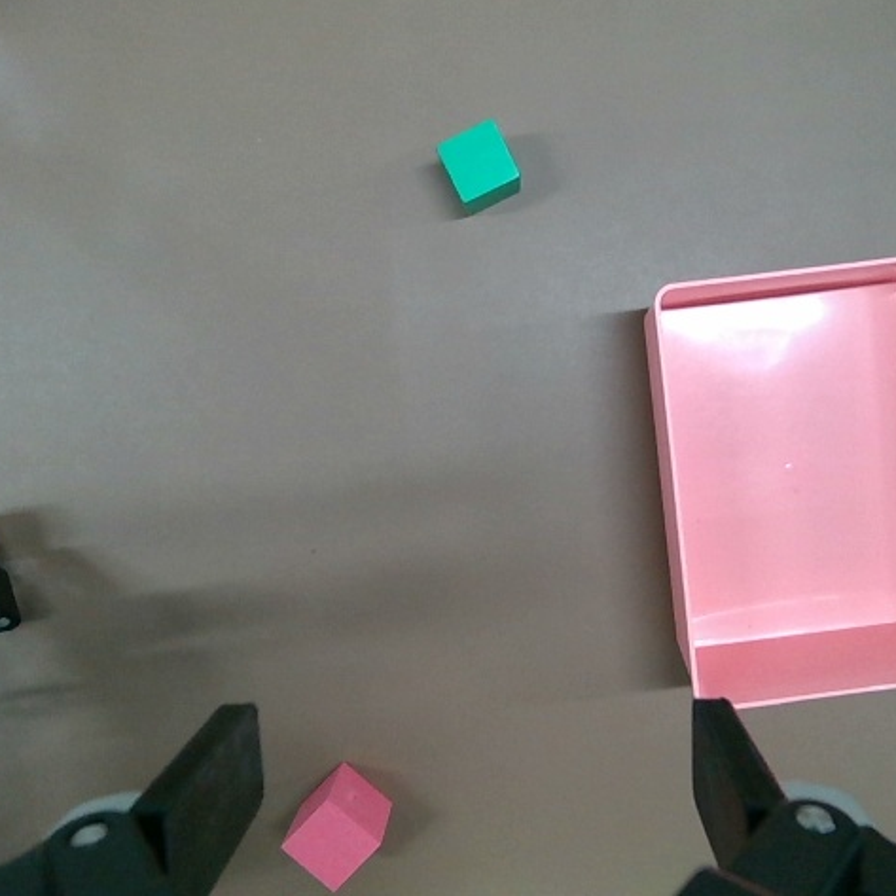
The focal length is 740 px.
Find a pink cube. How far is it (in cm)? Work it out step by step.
Pixel: (338, 830)
Endpoints: (308, 800), (370, 855)
Apparent size = sqrt((370 - 308)^2 + (855 - 800)^2) = 83 px
Actual size ≈ 6.9 cm
Distance = focal length * actual size / apparent size = 740 * 6.9 / 83 = 61.5 cm
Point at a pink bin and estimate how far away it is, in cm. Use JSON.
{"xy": [826, 417], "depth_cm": 63.2}
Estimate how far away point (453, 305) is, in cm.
61.7
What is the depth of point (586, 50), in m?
0.59
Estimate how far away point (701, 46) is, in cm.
59.4
